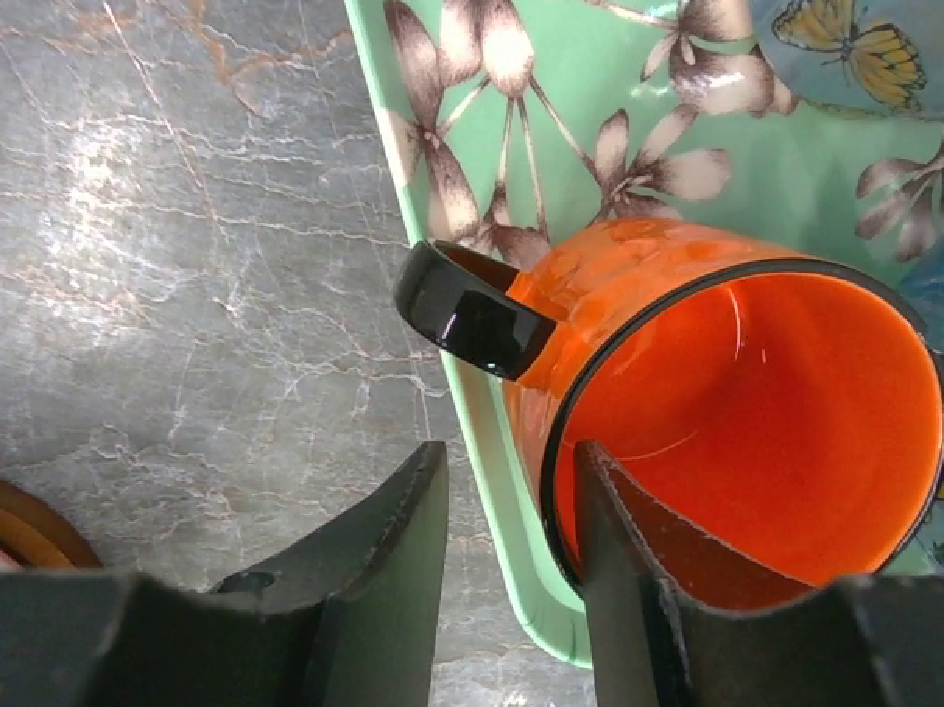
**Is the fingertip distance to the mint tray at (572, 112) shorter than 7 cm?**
nope

